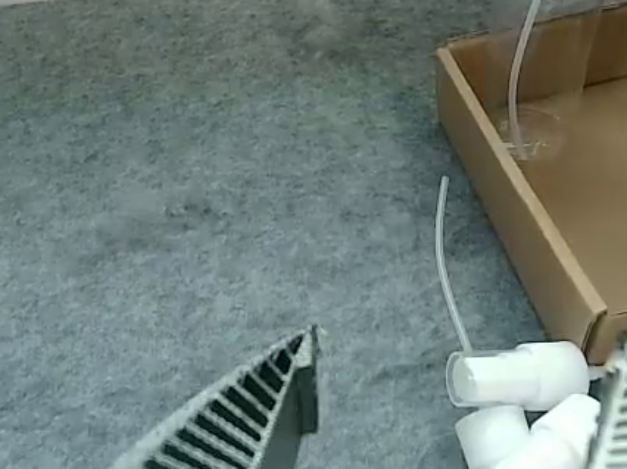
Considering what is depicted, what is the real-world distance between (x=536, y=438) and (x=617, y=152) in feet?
0.537

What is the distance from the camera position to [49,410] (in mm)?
253

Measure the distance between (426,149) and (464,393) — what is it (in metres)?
0.143

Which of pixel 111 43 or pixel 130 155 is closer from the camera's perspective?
pixel 130 155

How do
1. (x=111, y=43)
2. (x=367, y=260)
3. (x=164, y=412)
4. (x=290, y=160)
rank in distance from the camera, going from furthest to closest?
(x=111, y=43)
(x=290, y=160)
(x=367, y=260)
(x=164, y=412)

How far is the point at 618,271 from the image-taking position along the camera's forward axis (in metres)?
0.260

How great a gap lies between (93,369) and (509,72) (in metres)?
0.211

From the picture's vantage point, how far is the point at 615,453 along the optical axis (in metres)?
0.092

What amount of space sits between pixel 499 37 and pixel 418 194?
2.92 inches

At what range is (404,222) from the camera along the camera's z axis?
29.1cm

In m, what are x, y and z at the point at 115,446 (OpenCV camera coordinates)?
(-0.071, 0.076, 0.240)

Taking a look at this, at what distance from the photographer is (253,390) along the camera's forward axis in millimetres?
112

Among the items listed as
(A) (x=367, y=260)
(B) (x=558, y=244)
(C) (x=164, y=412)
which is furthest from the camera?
(A) (x=367, y=260)

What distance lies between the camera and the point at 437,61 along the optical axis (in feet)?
1.000

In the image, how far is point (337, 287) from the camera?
0.896ft

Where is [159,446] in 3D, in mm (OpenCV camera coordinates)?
(-22, 30, 95)

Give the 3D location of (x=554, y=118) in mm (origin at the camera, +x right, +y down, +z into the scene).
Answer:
(113, -54, 309)

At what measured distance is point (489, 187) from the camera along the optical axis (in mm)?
271

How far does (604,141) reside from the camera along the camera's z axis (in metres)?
0.306

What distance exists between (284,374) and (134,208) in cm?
21.6

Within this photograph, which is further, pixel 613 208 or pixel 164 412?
pixel 613 208

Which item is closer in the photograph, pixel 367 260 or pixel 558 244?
pixel 558 244

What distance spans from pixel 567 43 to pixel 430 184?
0.267 ft
